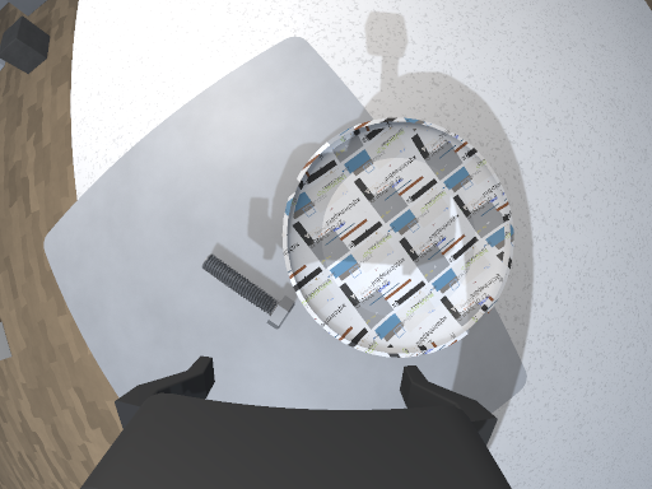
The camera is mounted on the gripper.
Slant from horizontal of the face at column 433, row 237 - 0 degrees
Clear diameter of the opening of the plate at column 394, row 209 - 19.0 centimetres
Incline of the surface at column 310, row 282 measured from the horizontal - 35 degrees
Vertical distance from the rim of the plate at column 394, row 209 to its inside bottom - 1.9 centimetres
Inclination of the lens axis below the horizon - 89 degrees
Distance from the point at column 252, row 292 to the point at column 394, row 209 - 13.6 centimetres
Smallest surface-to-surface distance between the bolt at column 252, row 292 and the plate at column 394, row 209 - 1.1 centimetres
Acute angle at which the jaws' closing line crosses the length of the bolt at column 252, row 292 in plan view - 31 degrees
